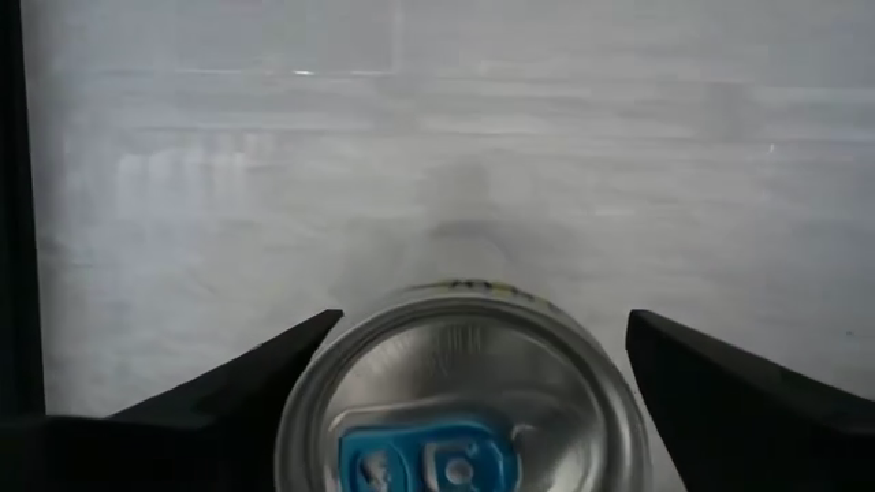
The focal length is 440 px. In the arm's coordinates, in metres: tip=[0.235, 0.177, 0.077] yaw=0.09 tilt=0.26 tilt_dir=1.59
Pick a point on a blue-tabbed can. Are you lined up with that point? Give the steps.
Blue-tabbed can: pixel (462, 409)
Going straight down, the gripper lands at: (482, 327)
Error right in the image ≈ -0.007 m
Error up in the image ≈ -0.001 m
Image right, in the arm's axes = (cos(yaw), sin(yaw)) = (cos(0.09), sin(0.09)) = (0.996, 0.090)
Image up, in the arm's axes = (-sin(yaw), cos(yaw)) = (-0.090, 0.996)
Move = error right × image right + error up × image up = -0.007 × (0.996, 0.090) + (-0.001) × (-0.090, 0.996) = (-0.007, -0.002) m
Target = tip + move = (0.235, 0.177) + (-0.007, -0.002) = (0.228, 0.175) m
Distance to move = √((-0.007)² + (-0.002)²) = 0.007 m
Lined up (within 0.02 m)? 0.007 < 0.02, so yes
